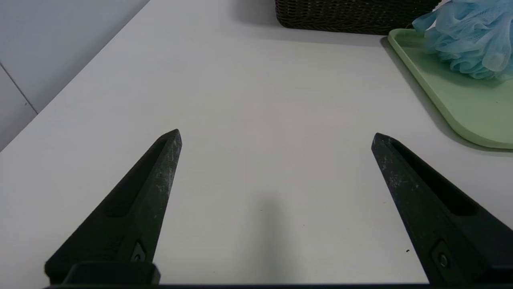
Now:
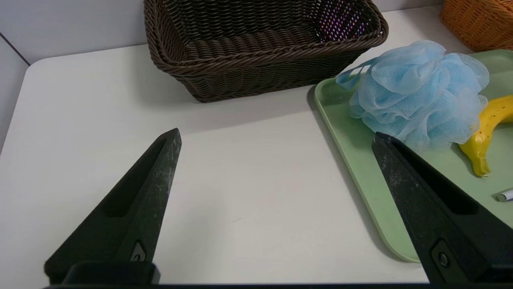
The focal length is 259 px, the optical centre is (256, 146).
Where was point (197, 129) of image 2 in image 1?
[280, 39]
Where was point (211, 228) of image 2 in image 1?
[279, 88]
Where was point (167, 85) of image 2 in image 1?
[259, 16]
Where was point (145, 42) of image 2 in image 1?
out of view
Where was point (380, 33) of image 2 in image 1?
out of view
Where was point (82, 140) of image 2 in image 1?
[186, 29]
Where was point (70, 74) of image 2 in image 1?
[186, 1]
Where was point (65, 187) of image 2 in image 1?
[166, 47]
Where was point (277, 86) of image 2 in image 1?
[355, 25]
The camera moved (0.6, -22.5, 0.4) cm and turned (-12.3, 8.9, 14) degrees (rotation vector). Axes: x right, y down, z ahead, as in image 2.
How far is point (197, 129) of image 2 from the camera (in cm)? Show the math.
Same point in image 1: (280, 39)
Lens distortion: small
With the camera's turn undone = (280, 39) rotated by (12.3, -8.9, -14) degrees = (203, -32)
Shift in y = -32 - 129 = -161 px
Pixels from centre = -32 - 146 = -178 px
Depth = (focal length × move down - pixels from centre × move ahead) / shift = (259 × (-22.5) - (-178) × 0.4) / (-161) = (-5827.5 - (-71.2)) / (-161) = -5756.3 / (-161) = 35.8 cm
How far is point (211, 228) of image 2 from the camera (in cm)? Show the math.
Same point in image 1: (279, 88)
Lens distortion: small
With the camera's turn undone = (279, 88) rotated by (12.3, -8.9, -14) degrees = (216, 27)
Shift in y = 27 - 228 = -201 px
Pixels from centre = 27 - 146 = -119 px
Depth = (focal length × move down - pixels from centre × move ahead) / shift = (259 × (-22.5) - (-119) × 0.4) / (-201) = (-5827.5 - (-47.6)) / (-201) = -5779.9 / (-201) = 28.8 cm
